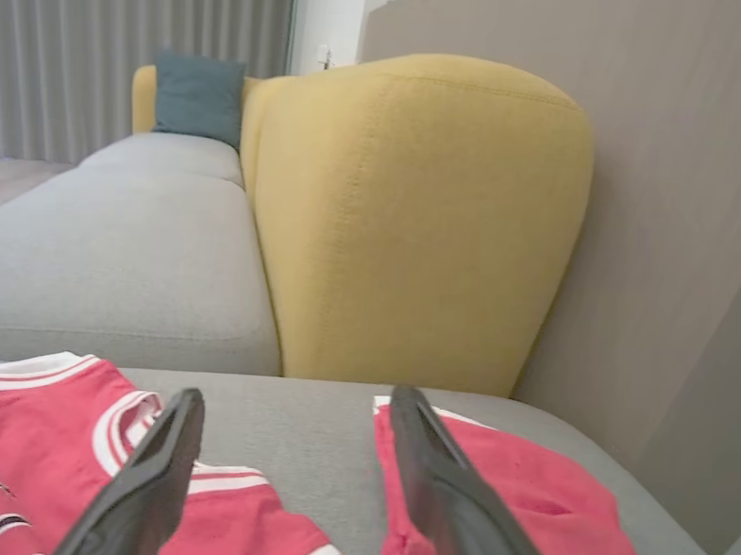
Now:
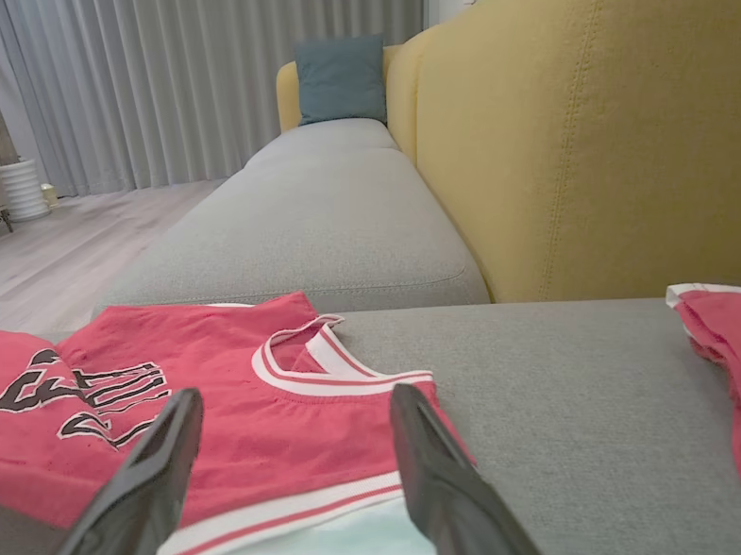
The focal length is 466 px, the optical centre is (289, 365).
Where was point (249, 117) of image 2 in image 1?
[102, 106]
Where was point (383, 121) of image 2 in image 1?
[236, 148]
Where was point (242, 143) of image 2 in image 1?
[90, 131]
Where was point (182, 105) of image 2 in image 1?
[26, 74]
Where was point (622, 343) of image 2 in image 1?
[339, 438]
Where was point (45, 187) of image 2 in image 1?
out of view
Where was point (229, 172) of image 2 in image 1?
[73, 158]
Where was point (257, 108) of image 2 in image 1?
[112, 98]
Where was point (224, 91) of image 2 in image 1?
[77, 72]
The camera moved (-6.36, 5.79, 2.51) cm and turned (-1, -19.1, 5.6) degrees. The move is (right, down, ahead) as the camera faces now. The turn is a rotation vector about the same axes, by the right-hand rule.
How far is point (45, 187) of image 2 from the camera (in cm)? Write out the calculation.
Same point in image 1: out of view, so can't triangulate
Depth ~ 333.8 cm
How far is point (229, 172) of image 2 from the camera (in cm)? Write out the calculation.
Same point in image 1: (73, 158)
Lens distortion: small
Without the rotation = (73, 158) rotated by (1, 19.1, -5.6) degrees = (224, 181)
Parallax in y = 181 - 172 = 9 px, too small to triangulate
Depth ~ 359.8 cm
